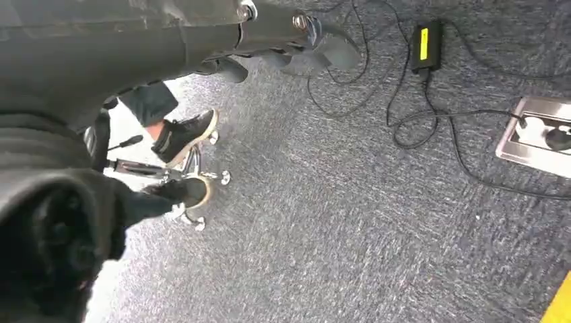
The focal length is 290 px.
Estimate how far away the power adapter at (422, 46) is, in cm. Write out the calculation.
Real size: about 6.0 cm
Opposite edges: (412, 46), (440, 47)
Apparent size = sqrt((440 - 412)^2 + (47 - 46)^2) = 28 px
Depth = focal length * real size / apparent size = 290 * 6.0 / 28 = 62.1 cm
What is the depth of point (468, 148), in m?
0.55
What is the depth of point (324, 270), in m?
0.70
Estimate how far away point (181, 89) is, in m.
1.54
